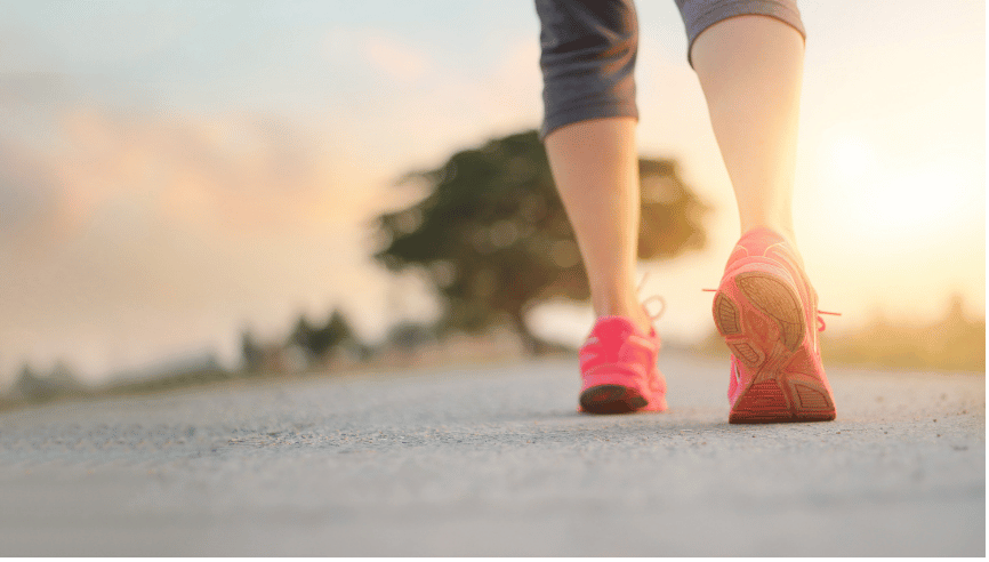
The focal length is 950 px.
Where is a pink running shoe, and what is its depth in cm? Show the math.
Pixel: (772, 335)
Edges: (754, 230), (786, 419)
Apparent span = sqrt((786 - 754)^2 + (419 - 230)^2) = 192 px
Real span: about 17.0 cm
Distance from the camera = focal length * real span / apparent span = 950 * 17.0 / 192 = 84.1 cm
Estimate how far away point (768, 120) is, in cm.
86.7
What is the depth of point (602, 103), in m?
1.124
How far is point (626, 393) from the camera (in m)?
1.089
